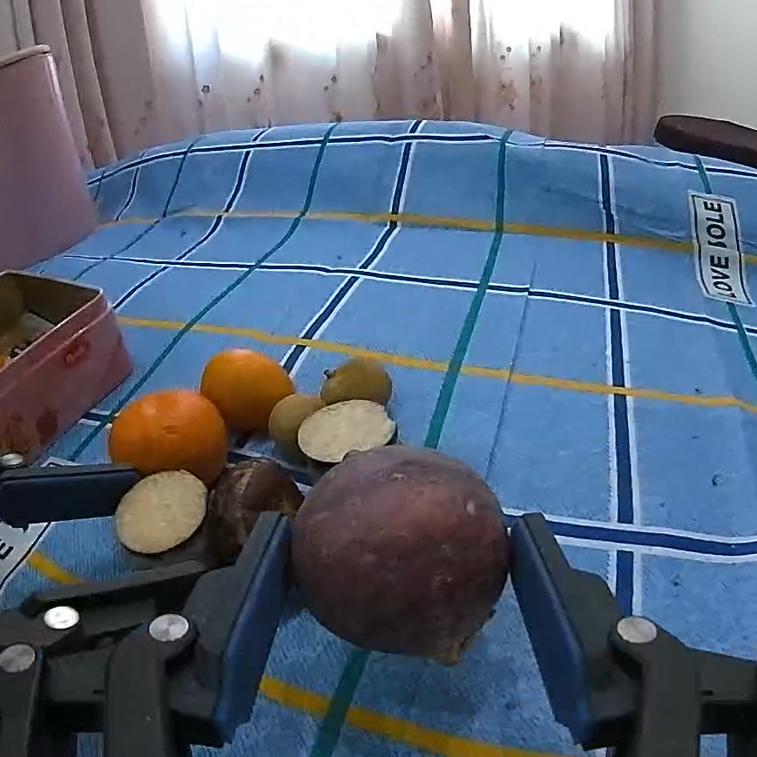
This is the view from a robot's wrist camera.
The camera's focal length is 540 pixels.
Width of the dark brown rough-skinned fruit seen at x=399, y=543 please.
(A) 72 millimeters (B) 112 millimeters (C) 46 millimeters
C
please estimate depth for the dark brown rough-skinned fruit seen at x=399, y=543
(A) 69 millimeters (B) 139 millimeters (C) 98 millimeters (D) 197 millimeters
C
